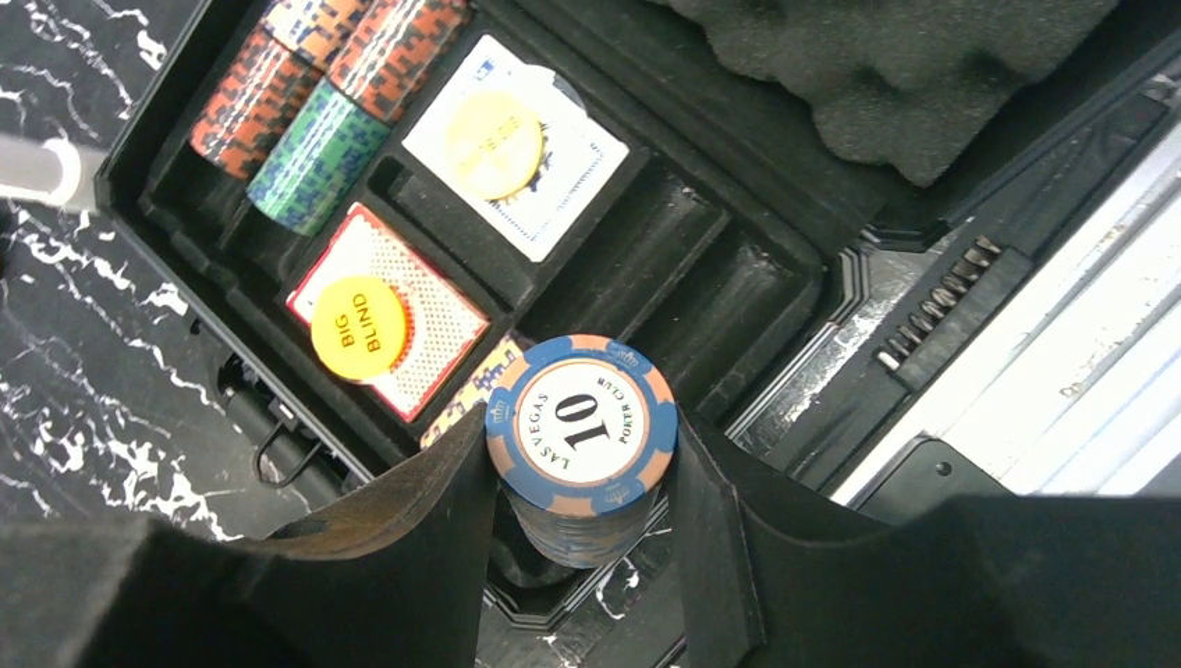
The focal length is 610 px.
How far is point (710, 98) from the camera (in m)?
0.221
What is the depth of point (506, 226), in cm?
28.1
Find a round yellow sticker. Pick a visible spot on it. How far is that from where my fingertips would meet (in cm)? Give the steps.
Where the fingertips would meet: pixel (583, 417), depth ≈ 14.9 cm
Round yellow sticker: pixel (362, 319), depth ≈ 28.1 cm
Ahead = object depth - fingertip depth = 28.1 - 14.9 = 13.2 cm
Right of the fingertips ≈ -10.5 cm
Down from the fingertips ≈ -2.9 cm
Straight-line distance = √(ahead² + right² + down²) = √(13.2² + (-10.5)² + (-2.9)²) = 17.1 cm
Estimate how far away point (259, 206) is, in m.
0.285
